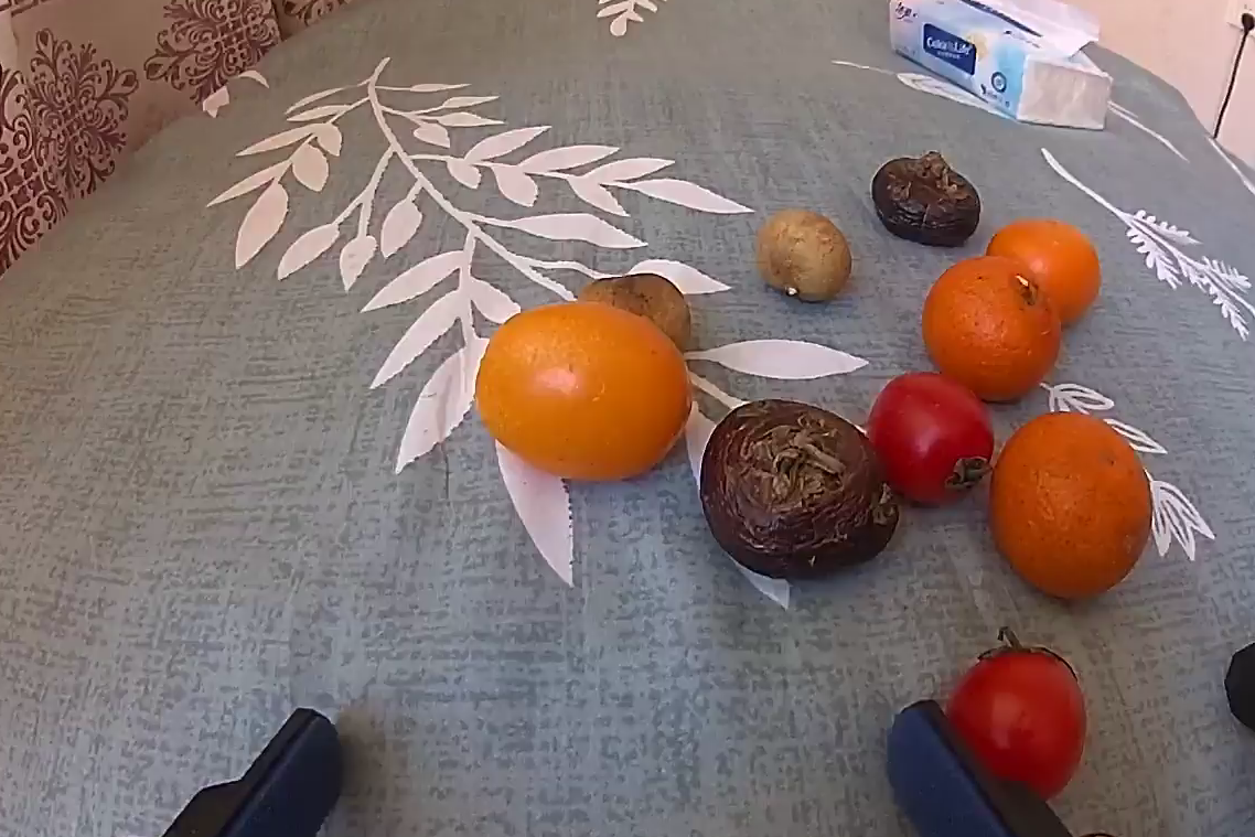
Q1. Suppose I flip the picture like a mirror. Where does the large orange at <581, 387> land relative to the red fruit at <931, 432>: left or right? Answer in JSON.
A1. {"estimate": "right"}

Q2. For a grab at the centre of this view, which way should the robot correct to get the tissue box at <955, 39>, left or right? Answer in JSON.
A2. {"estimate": "right"}

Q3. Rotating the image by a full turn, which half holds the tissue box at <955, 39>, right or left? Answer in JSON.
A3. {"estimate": "right"}

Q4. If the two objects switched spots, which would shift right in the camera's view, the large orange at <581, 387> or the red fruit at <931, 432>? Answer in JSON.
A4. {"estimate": "the large orange"}

